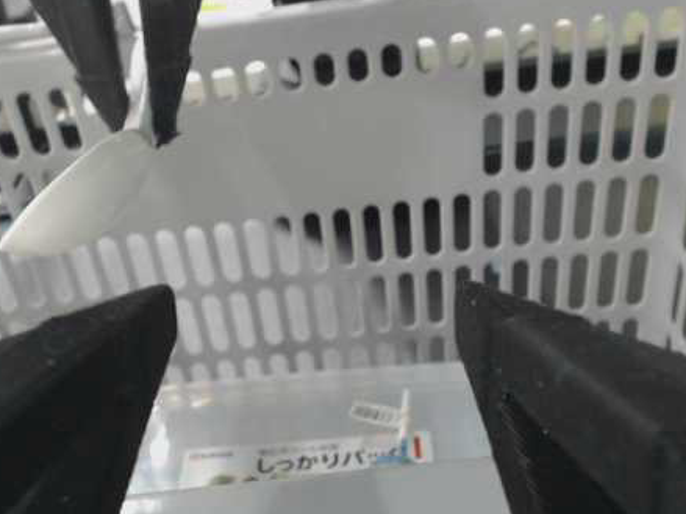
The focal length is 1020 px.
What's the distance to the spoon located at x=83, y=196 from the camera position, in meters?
0.251 m
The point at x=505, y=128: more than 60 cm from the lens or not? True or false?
false
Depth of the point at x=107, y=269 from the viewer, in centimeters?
39.9 cm
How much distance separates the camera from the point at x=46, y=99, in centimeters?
35.1 cm
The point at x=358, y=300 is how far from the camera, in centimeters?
40.7 cm
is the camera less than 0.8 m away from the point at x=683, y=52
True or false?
true
